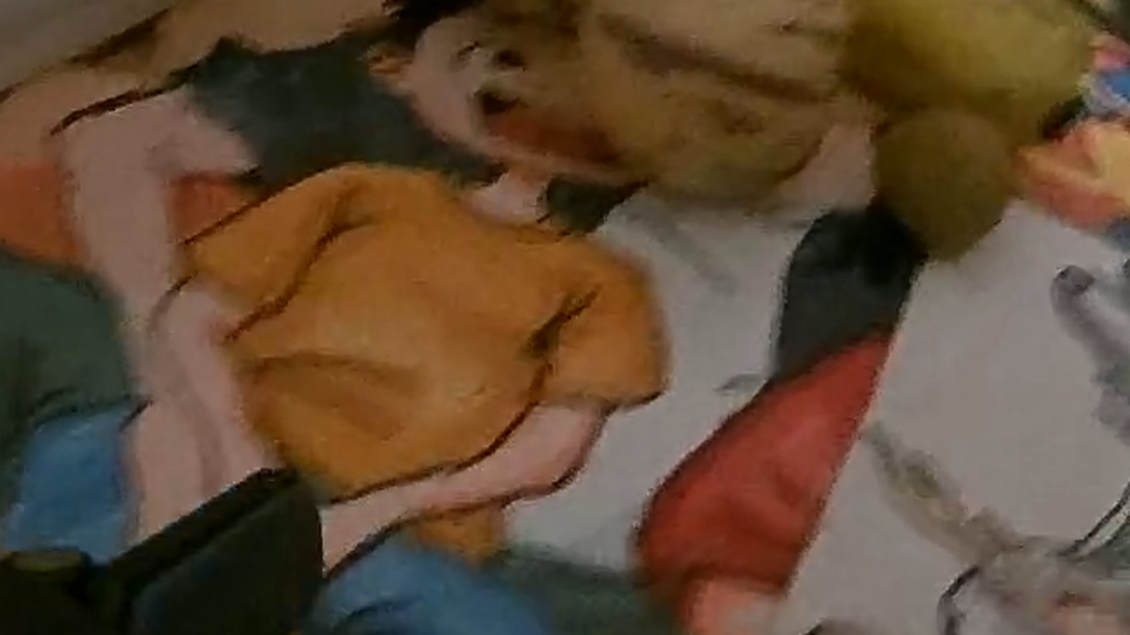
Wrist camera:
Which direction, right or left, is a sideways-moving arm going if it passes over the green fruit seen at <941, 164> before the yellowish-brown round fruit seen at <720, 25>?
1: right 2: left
2: left
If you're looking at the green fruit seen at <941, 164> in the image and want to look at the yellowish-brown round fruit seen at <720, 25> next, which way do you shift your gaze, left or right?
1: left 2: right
1: left
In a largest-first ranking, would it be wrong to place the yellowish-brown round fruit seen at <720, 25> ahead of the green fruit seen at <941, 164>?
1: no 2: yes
1: no
